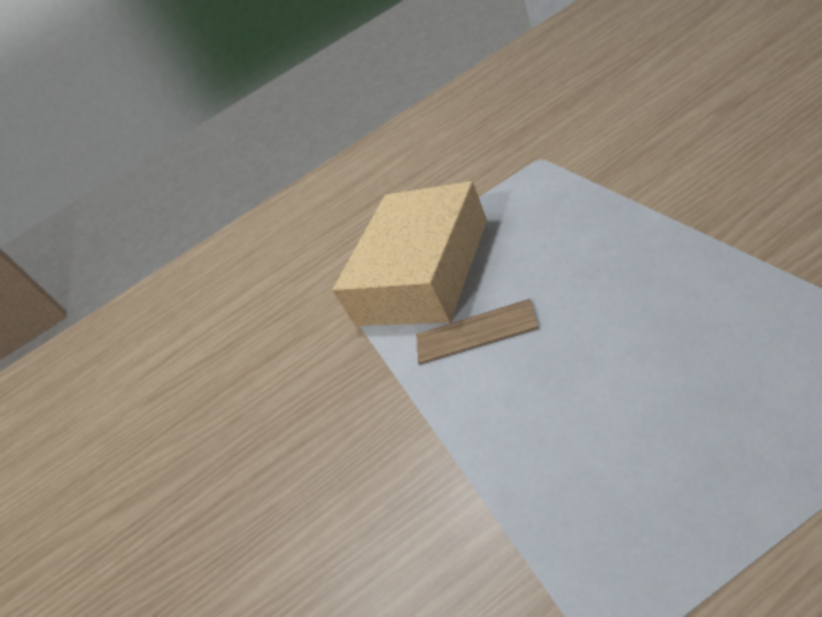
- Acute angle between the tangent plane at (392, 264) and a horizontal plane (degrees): 0
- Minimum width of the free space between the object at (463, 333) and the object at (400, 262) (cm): 0.4
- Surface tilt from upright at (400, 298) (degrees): 0
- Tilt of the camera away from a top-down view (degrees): 52
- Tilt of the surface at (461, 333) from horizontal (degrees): 0
